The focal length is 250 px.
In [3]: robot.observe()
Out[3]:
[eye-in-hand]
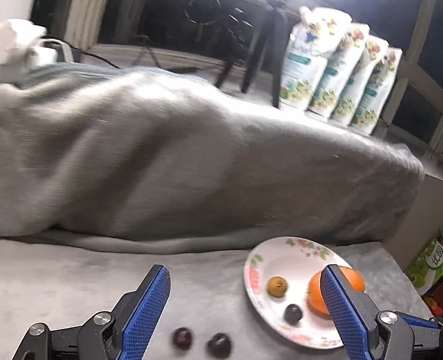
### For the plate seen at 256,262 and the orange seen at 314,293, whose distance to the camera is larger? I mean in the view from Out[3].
The plate

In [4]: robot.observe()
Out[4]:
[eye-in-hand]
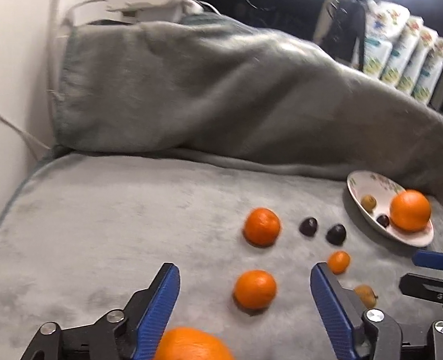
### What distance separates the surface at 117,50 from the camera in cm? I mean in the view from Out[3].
Around 81.4 cm

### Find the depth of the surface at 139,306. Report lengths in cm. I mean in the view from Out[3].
Around 8.1 cm

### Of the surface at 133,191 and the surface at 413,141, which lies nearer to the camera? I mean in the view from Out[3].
The surface at 133,191

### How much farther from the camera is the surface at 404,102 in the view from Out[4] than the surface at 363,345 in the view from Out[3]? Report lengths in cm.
27.4 cm

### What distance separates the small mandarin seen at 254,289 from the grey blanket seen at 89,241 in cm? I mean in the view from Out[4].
Around 17.1 cm

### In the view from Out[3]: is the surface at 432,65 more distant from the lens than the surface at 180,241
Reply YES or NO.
YES

